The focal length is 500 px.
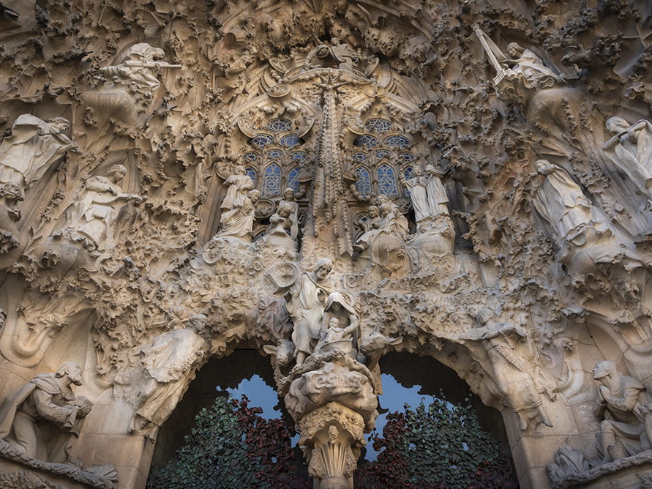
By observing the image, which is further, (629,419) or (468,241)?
(468,241)

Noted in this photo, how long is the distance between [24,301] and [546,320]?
20.1 ft

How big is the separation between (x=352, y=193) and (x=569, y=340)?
4086 millimetres

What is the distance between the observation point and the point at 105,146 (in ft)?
22.9

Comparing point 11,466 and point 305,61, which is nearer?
point 11,466

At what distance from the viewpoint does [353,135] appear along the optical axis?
9.48m

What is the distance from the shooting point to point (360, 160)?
374 inches

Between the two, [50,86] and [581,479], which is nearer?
[581,479]

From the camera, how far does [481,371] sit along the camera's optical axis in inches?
237

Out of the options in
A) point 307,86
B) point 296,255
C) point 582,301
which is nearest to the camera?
point 582,301

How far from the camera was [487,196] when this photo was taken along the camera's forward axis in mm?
7055

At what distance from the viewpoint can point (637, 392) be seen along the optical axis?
193 inches

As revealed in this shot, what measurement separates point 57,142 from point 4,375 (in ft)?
9.14

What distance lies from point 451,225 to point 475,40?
339cm

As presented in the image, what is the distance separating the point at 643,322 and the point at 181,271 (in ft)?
18.6

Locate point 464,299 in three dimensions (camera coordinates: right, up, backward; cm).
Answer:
(180, -71, -643)

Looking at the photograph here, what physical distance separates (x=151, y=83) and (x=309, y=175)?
280 cm

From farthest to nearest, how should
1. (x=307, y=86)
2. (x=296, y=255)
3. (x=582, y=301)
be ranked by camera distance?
(x=307, y=86), (x=296, y=255), (x=582, y=301)

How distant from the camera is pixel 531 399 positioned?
5.47m

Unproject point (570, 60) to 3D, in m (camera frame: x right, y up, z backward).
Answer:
(3.26, 2.45, -6.55)

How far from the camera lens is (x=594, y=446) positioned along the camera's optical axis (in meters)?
5.15

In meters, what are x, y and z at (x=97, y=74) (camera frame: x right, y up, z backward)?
(-3.15, 2.35, -6.91)

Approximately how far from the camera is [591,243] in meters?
5.56
